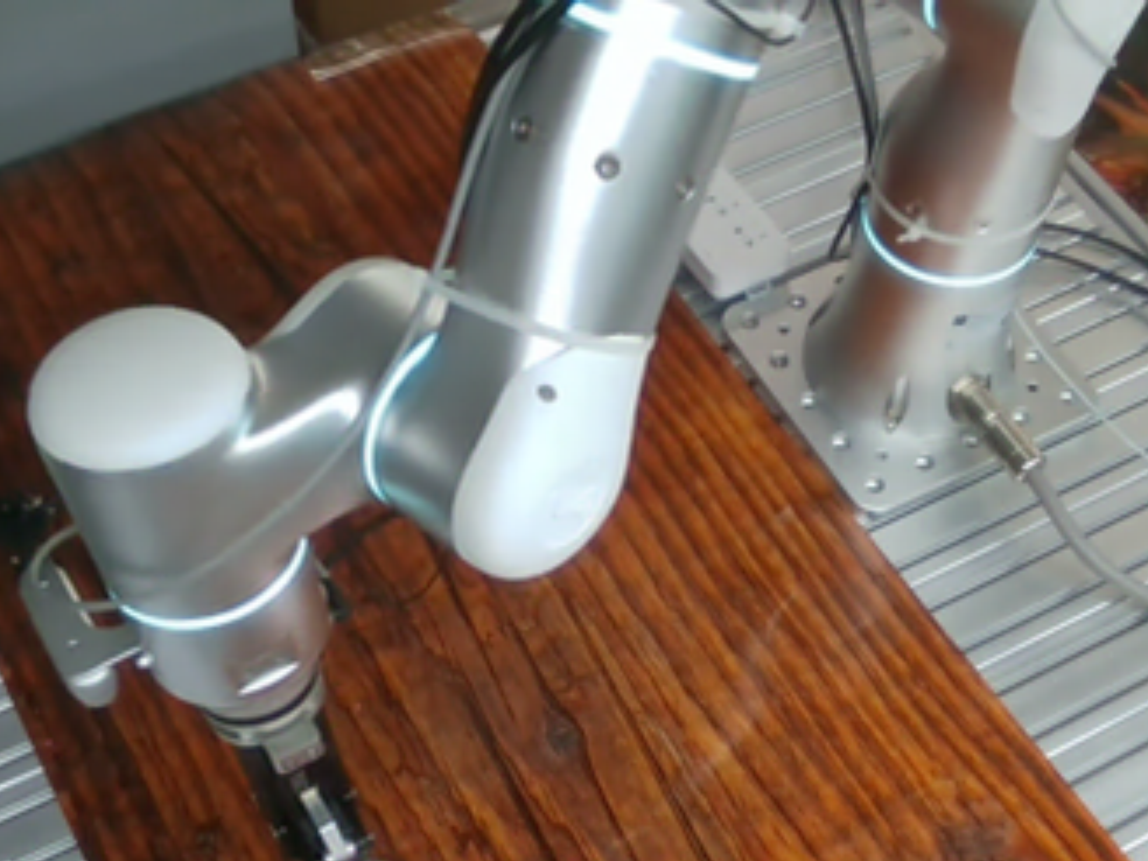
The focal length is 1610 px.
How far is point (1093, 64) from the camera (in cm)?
96.3
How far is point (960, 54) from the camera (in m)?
0.967
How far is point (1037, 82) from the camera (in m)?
0.946
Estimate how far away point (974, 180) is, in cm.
103.0
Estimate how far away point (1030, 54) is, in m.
0.926
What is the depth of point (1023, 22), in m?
0.913
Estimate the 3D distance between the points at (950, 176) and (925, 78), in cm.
6.3
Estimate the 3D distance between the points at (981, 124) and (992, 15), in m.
0.081
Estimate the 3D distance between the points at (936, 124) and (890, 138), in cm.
5.1
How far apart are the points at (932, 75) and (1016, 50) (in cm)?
8.3
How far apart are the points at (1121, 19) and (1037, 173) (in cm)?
11.1
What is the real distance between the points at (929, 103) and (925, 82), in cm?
1.4
